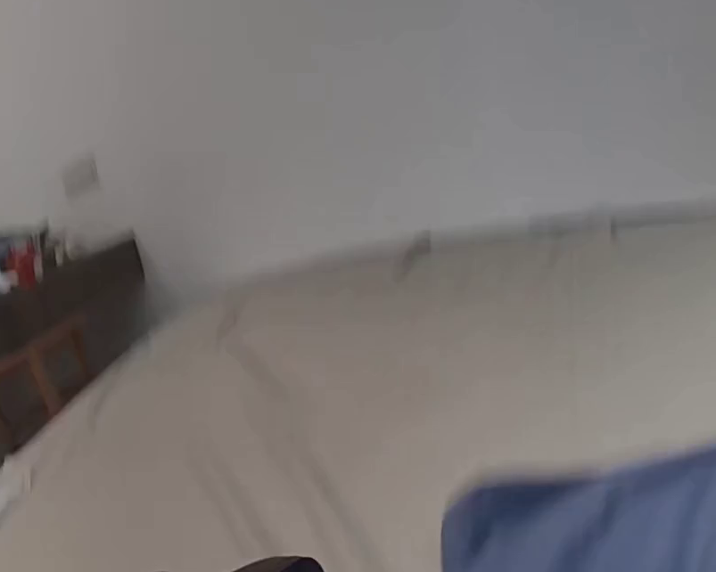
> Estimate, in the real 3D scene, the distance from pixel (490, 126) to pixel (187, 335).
91.8 cm
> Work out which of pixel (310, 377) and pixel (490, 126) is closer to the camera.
Pixel (310, 377)
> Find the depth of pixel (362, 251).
147.8 cm
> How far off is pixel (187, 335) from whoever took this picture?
119.4 cm
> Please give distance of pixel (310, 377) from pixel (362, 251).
74.0 cm
